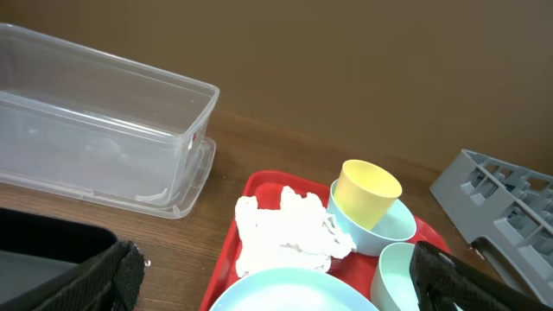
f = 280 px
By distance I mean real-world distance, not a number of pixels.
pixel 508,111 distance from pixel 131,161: 73 cm
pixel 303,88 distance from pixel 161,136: 37 cm
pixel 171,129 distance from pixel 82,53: 16 cm
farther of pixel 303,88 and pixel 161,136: pixel 303,88
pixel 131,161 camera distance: 29 cm
